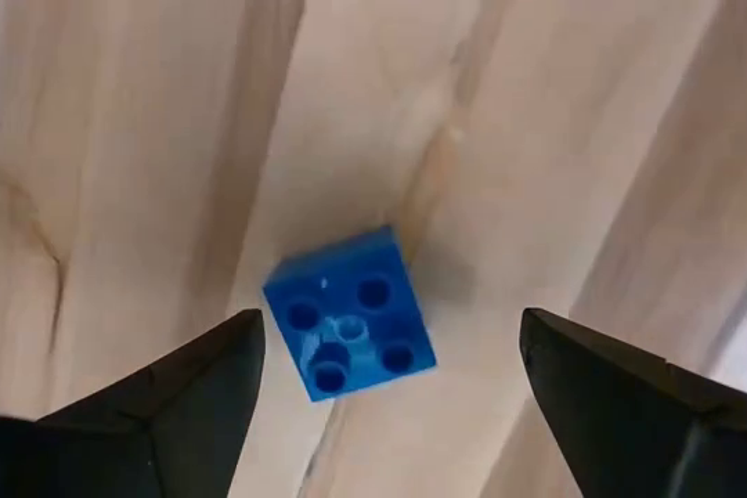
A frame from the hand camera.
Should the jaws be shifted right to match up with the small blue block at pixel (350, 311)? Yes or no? No.
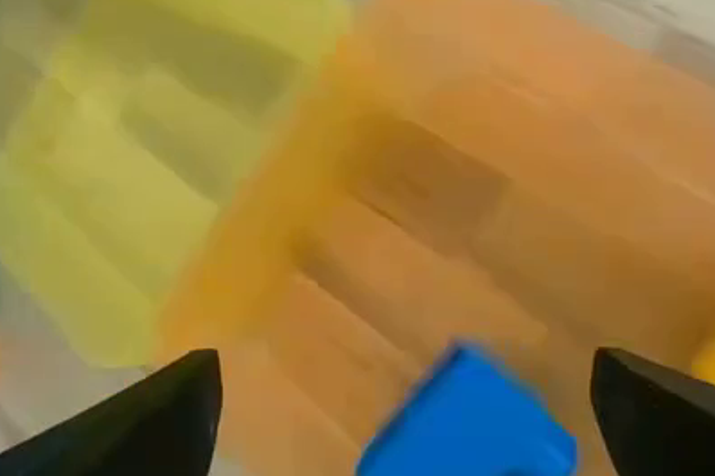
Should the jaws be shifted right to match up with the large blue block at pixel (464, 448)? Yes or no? Yes.
